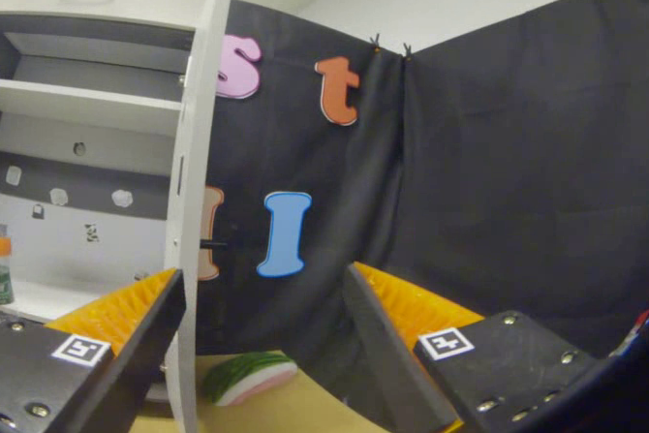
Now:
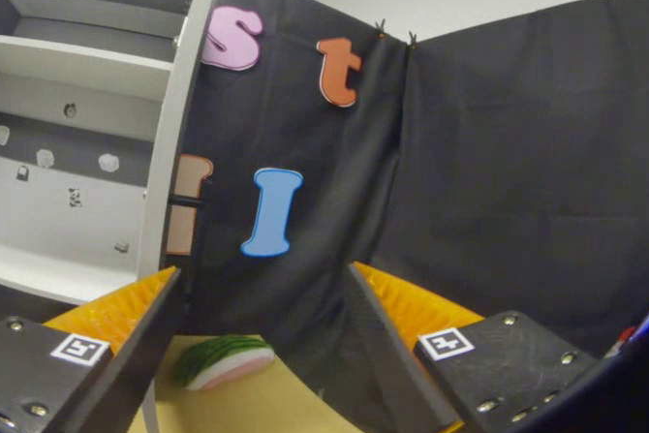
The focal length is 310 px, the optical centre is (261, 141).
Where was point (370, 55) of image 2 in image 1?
[367, 71]
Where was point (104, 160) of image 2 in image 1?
[117, 195]
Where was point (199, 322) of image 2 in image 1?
[222, 341]
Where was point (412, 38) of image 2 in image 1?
[407, 49]
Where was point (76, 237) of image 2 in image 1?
[96, 270]
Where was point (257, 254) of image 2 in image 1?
[272, 274]
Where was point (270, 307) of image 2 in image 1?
[290, 323]
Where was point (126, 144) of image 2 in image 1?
[137, 179]
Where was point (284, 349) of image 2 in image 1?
[306, 362]
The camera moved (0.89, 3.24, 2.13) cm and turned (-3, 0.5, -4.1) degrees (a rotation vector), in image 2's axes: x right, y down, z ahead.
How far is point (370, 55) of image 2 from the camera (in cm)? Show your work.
In image 1: (367, 71)
Lens distortion: too large to triangulate
Estimated depth ≈ 103.1 cm
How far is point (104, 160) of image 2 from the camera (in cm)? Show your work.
In image 1: (117, 195)
Lens distortion: too large to triangulate
Estimated depth ≈ 64.8 cm
